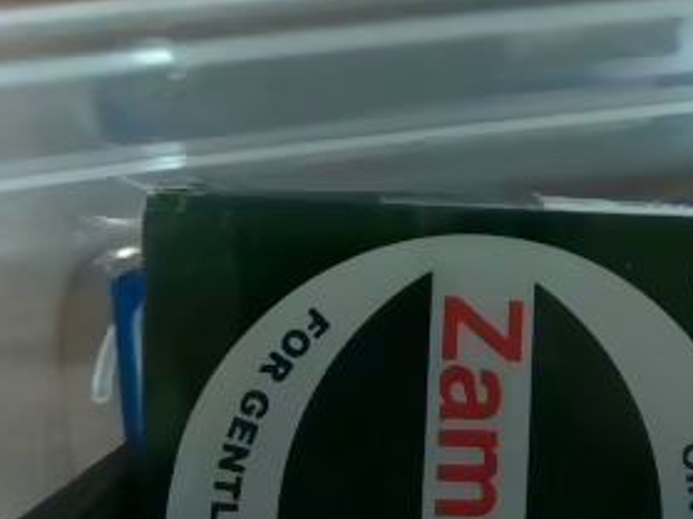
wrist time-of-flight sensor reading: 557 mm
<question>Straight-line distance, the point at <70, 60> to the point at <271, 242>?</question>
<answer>9.7 cm</answer>
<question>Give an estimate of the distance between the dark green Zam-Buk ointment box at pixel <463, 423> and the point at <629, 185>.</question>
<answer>9.4 cm</answer>
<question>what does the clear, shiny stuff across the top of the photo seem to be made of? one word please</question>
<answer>plastic</answer>
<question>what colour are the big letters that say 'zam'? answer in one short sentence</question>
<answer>the big letters are red.</answer>
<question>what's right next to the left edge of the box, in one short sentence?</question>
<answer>a thin blue object is next to the left edge of the box.</answer>
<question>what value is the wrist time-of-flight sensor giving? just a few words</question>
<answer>it reads 557 mm</answer>
